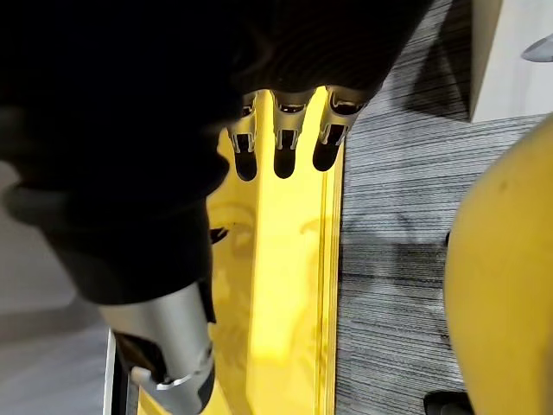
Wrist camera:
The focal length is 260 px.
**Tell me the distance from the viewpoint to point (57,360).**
Depth: 69.2 cm.

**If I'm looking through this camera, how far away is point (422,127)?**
I'd estimate 49.9 cm.

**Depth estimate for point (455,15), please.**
47.8 cm from the camera.

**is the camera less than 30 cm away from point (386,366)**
No.

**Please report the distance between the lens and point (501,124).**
Roughly 43.5 cm.

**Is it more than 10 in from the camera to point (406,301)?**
Yes.

